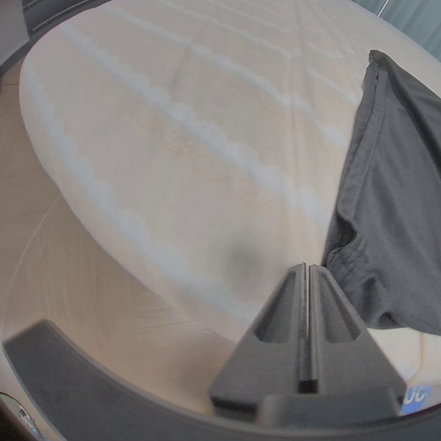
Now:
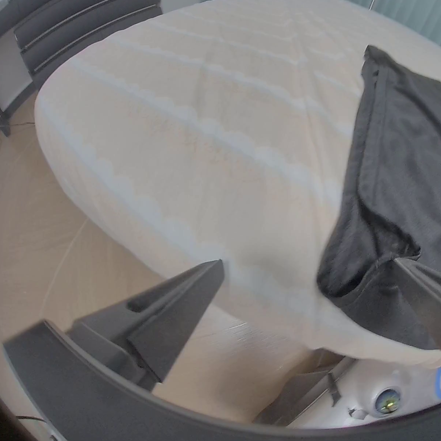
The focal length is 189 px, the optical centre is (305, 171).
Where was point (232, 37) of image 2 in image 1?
[228, 21]
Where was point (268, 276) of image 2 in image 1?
[223, 288]
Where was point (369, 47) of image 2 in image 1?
[373, 51]
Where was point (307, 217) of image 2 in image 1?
[274, 227]
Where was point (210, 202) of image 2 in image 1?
[170, 198]
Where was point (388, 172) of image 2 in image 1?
[372, 185]
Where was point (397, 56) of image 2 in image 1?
[398, 63]
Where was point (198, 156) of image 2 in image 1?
[164, 144]
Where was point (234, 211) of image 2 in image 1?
[194, 211]
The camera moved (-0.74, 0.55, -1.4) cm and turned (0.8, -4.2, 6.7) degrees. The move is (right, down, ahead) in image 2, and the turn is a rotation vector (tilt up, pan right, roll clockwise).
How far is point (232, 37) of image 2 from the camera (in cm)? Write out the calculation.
Same point in image 1: (228, 21)
Lens distortion: too large to triangulate
Estimated depth ≈ 24.6 cm
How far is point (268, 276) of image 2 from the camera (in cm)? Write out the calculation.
Same point in image 1: (223, 288)
Lens distortion: too large to triangulate
Estimated depth ≈ 10.3 cm
